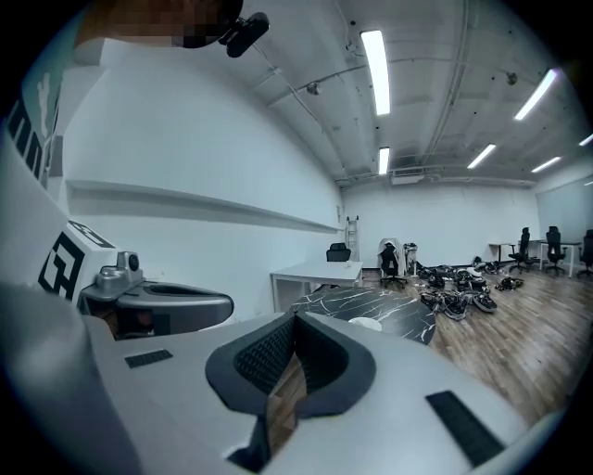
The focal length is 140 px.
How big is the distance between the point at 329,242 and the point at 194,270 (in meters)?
3.28

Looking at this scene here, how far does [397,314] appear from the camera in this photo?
57.8 centimetres

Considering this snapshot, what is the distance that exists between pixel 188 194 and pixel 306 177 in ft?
6.64

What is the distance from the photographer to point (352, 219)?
465.4 cm

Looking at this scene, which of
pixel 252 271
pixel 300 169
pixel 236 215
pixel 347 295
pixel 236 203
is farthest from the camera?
pixel 300 169

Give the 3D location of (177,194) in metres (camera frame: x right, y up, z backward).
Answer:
(-0.816, 0.308, -0.750)

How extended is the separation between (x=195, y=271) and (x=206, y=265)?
96 mm

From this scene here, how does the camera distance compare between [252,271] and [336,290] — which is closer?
[336,290]

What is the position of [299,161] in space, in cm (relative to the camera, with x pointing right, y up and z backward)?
(3.5, 134.1, -222.5)

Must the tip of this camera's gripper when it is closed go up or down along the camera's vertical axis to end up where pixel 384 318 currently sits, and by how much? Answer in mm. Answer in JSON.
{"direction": "down", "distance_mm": 333}

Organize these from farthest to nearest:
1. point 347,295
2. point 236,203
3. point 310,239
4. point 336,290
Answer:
point 310,239 > point 236,203 > point 336,290 > point 347,295

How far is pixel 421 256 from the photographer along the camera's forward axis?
3.45m

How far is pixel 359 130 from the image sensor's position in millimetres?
2298

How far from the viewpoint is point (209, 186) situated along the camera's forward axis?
906mm

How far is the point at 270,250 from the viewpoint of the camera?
1.70 m

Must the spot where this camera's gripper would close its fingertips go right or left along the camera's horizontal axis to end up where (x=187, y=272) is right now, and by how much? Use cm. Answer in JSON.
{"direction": "left", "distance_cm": 81.2}

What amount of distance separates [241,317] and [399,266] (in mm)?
2827

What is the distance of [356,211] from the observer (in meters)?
4.59

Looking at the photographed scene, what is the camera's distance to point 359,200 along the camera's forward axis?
4.53 metres

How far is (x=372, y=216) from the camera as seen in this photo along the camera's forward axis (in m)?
4.30

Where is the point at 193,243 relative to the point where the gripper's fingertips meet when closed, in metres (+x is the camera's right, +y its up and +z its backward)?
(-0.793, 0.024, -0.818)

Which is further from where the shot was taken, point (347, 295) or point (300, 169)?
point (300, 169)

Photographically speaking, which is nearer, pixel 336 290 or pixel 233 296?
pixel 336 290

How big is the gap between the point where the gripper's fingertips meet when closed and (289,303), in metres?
2.07

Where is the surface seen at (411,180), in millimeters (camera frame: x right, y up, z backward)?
(3488, 1811, -3377)

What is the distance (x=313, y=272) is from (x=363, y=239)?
11.503 ft

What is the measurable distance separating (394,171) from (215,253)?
476.1 centimetres
